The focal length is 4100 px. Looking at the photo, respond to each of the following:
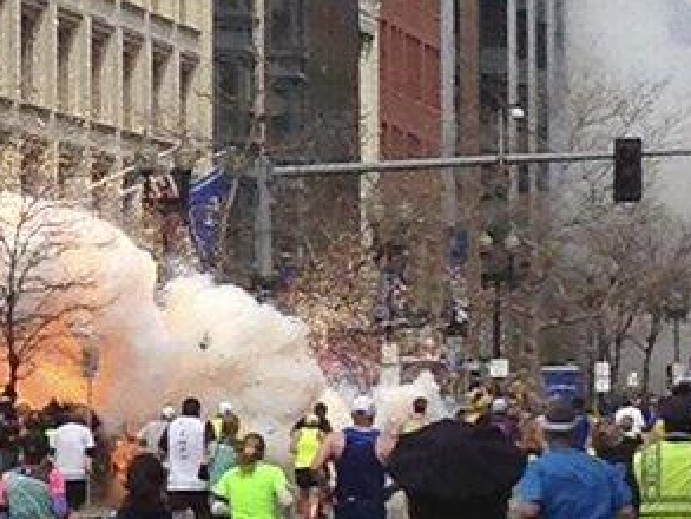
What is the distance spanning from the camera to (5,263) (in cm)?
6271

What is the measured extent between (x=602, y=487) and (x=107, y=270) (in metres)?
42.3

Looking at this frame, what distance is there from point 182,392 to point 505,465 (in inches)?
2220

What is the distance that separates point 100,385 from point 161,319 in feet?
4.75

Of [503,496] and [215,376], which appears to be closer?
[503,496]

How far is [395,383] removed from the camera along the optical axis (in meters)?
72.9

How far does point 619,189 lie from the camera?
2250 inches

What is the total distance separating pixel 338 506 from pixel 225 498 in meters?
2.90

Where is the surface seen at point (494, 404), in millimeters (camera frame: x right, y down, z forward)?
(1882, 1838, 52281)

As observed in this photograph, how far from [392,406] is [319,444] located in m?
18.6

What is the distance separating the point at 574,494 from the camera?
21750 mm

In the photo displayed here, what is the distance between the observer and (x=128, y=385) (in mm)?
63930

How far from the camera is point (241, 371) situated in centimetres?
6401

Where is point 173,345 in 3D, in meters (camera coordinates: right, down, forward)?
(-2.68, 1.34, 63.94)

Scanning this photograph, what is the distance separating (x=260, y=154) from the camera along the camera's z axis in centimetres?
6693

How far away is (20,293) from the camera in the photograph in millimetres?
62674

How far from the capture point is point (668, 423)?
897 inches

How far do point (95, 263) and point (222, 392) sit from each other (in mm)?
2859

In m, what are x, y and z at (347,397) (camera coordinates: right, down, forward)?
(0.04, 2.39, 71.22)
